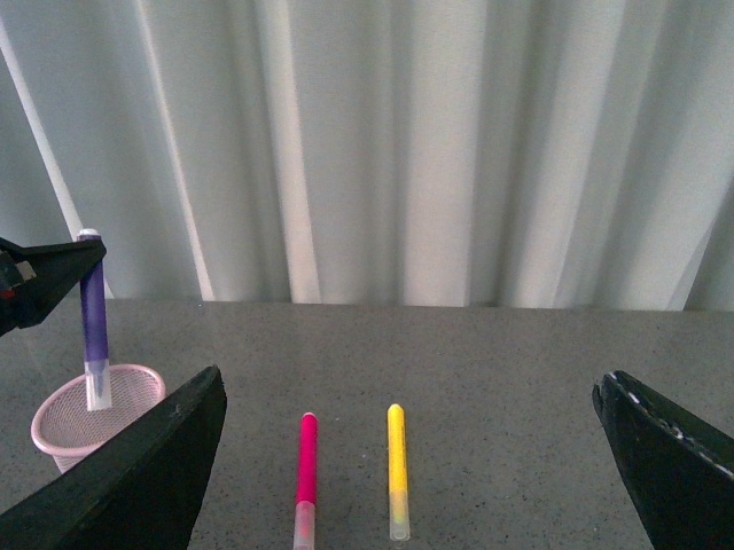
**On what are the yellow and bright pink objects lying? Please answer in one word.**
Table

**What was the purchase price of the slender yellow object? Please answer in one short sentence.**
The price cannot be determined from the photo.

**Can you tell how far the cup located at (x=93, y=416) is from the camera (millimeters)? Tell me briefly.**
Approximately 359 mm.

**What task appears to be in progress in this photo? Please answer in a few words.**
Placing pens in a container

